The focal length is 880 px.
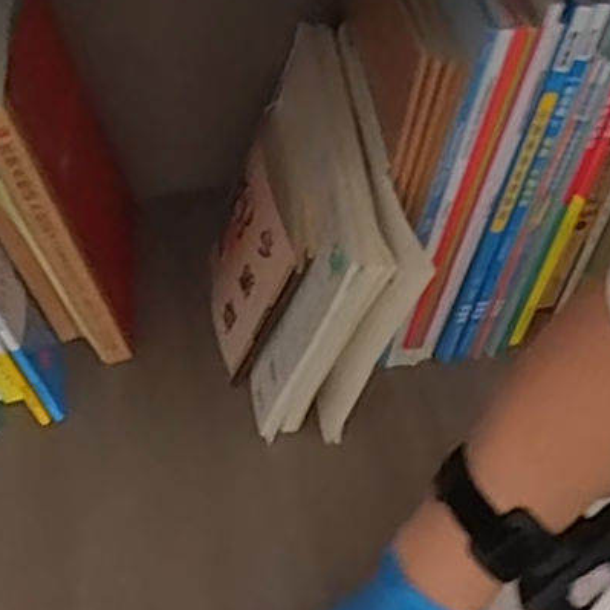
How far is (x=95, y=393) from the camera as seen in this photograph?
62.4 centimetres

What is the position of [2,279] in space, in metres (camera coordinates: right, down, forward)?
(-0.188, -0.016, 0.549)

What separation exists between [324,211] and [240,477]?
187mm

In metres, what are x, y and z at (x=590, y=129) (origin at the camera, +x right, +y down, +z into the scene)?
(0.163, -0.100, 0.492)

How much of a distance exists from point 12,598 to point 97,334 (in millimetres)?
171

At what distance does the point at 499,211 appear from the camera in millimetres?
530

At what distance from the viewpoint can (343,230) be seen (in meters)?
0.51

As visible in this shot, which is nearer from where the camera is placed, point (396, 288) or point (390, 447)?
point (396, 288)

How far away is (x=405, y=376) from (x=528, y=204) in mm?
165

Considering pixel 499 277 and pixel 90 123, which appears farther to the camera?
pixel 90 123

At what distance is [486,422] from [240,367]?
17.4 centimetres

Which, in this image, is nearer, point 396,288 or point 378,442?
point 396,288

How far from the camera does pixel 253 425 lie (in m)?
0.61

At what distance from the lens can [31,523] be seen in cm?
56.3

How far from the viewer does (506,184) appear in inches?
20.19

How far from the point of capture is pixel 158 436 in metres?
0.61

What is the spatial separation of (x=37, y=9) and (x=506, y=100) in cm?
30.8

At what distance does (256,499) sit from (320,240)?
6.89 inches

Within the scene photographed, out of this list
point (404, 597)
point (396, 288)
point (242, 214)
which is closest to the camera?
point (404, 597)

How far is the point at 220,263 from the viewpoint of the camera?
655mm

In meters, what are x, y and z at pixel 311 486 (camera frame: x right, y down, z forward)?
(0.004, 0.119, 0.588)

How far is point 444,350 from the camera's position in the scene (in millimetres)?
631

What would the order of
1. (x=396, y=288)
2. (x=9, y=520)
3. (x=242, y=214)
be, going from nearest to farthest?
1. (x=396, y=288)
2. (x=9, y=520)
3. (x=242, y=214)
